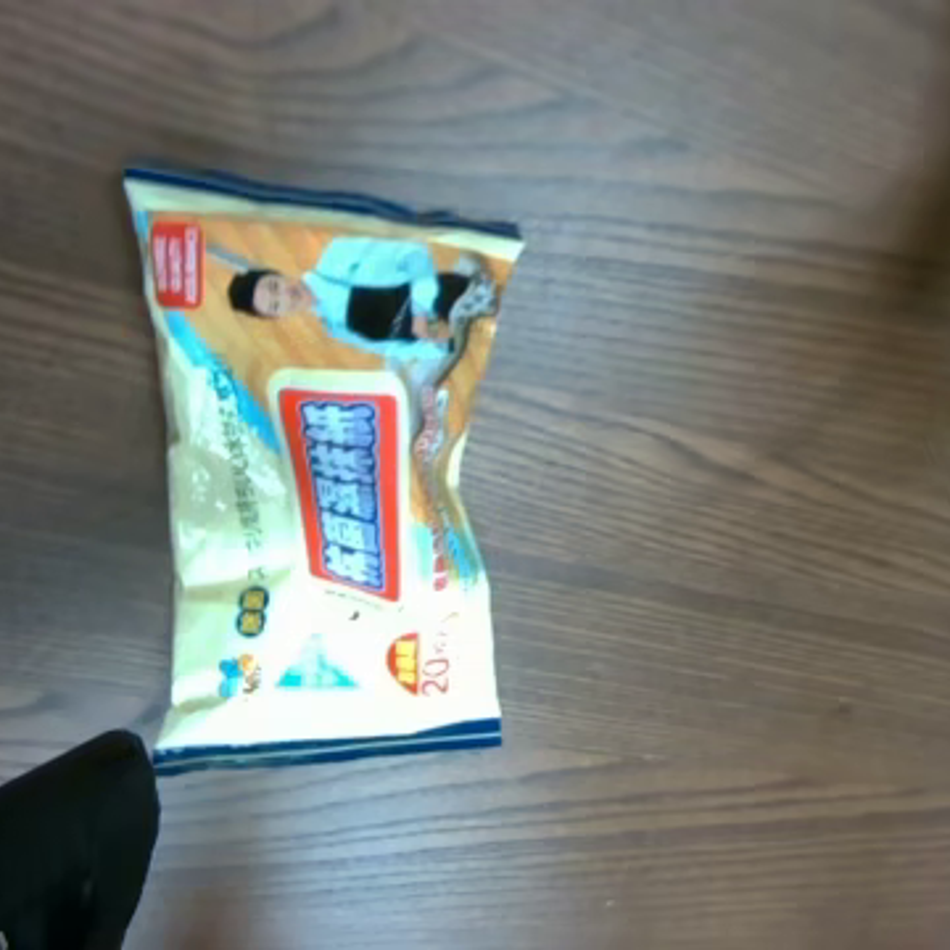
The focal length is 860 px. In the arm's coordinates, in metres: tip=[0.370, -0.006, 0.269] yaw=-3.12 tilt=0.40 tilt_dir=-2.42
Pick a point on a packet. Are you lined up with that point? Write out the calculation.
Packet: pixel (325, 291)
Where the gripper would land: (391, 447)
Offset right in the image ≈ -0.020 m
Offset up in the image ≈ 0.053 m
Image right, in the arm's axes = (cos(yaw), sin(yaw)) = (cos(-3.12), sin(-3.12)) = (-1.000, -0.022)
Image up, in the arm's axes = (-sin(yaw), cos(yaw)) = (0.022, -1.000)
Move = offset right · image right + offset up · image up = -0.020 · (-1.000, -0.022) + 0.053 · (0.022, -1.000) = (0.021, -0.053) m
Goal = tip + move = (0.370, -0.006) + (0.021, -0.053) = (0.391, -0.059) m
Distance to move = √(0.021² + (-0.053)²) = 0.057 m
Lined up (within 0.02 m)? 0.057 ≥ 0.02, so no
